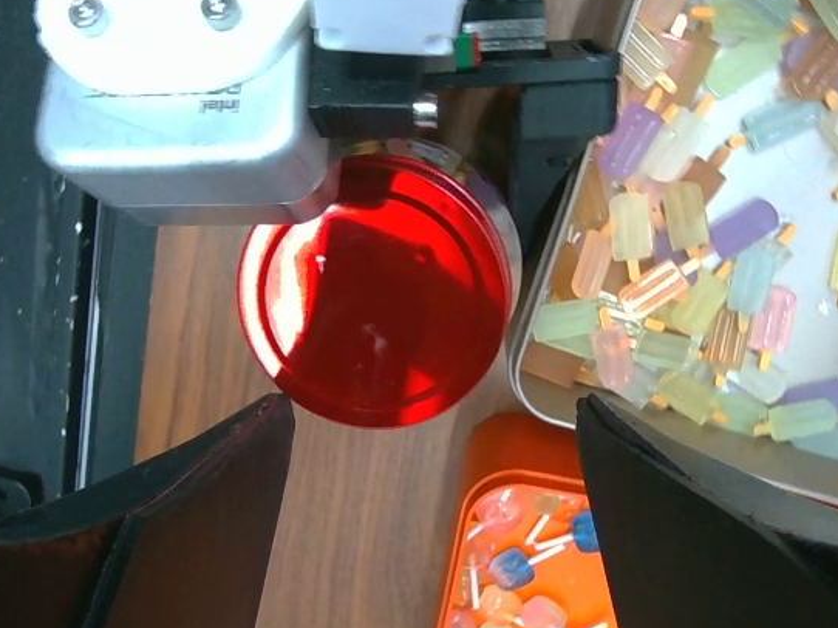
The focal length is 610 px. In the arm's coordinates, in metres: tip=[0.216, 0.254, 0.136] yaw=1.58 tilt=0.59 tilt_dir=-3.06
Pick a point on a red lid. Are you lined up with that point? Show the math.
Red lid: pixel (374, 303)
Going straight down, the gripper lands at: (432, 405)
Gap right in the picture ~ -0.013 m
Gap up in the picture ~ 0.027 m
Picture right, in the arm's axes = (cos(yaw), sin(yaw)) = (cos(1.58), sin(1.58)) = (-0.009, 1.000)
Picture up, in the arm's axes = (-sin(yaw), cos(yaw)) = (-1.000, -0.009)
Move = gap right * picture right + gap up * picture up = -0.013 * (-0.009, 1.000) + 0.027 * (-1.000, -0.009) = (-0.027, -0.013) m
Goal = tip + move = (0.216, 0.254) + (-0.027, -0.013) = (0.189, 0.241) m
Distance to move = sqrt((-0.027)**2 + (-0.013)**2) = 0.030 m
Lined up (within 0.02 m)? 0.030 >= 0.02, so no
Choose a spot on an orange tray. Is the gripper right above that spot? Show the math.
Orange tray: pixel (520, 453)
Going straight down, the gripper lands at: (432, 405)
Gap right in the picture ~ 0.030 m
Gap up in the picture ~ -0.058 m
Picture right, in the arm's axes = (cos(yaw), sin(yaw)) = (cos(1.58), sin(1.58)) = (-0.009, 1.000)
Picture up, in the arm's axes = (-sin(yaw), cos(yaw)) = (-1.000, -0.009)
Move = gap right * picture right + gap up * picture up = 0.030 * (-0.009, 1.000) + (-0.058) * (-1.000, -0.009) = (0.058, 0.031) m
Goal = tip + move = (0.216, 0.254) + (0.058, 0.031) = (0.274, 0.285) m
Distance to move = sqrt(0.058**2 + 0.031**2) = 0.066 m
Lined up (within 0.02 m)? 0.066 >= 0.02, so no
